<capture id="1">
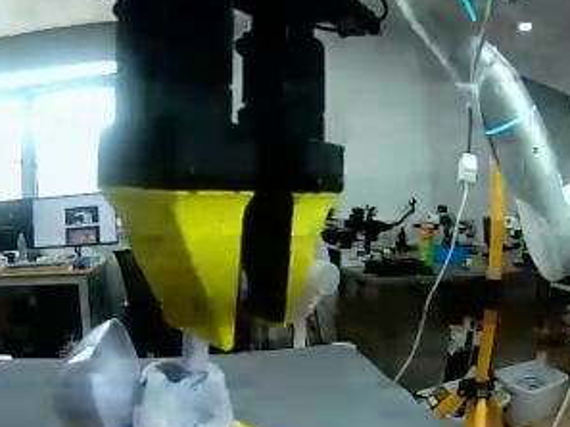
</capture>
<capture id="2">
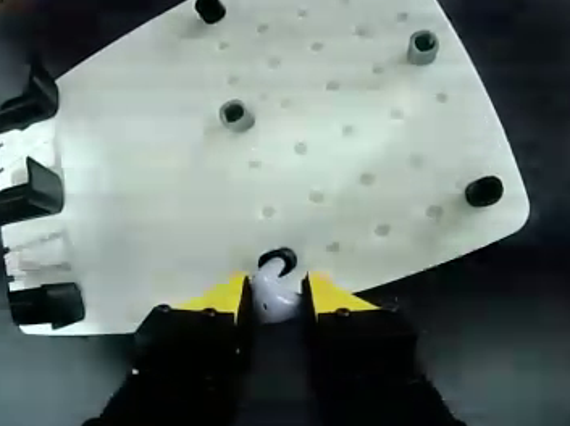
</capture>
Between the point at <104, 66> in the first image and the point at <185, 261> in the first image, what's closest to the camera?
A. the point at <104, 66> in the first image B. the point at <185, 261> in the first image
B
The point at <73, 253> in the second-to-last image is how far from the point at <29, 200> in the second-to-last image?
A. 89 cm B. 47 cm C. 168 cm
B
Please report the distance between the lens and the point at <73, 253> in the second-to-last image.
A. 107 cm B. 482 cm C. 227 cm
C
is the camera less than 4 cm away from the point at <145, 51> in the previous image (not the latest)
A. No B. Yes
A
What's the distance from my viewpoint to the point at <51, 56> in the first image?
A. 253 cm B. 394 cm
A
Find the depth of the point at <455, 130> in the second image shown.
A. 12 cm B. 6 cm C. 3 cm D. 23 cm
A
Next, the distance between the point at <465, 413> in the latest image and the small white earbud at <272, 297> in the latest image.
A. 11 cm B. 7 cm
A
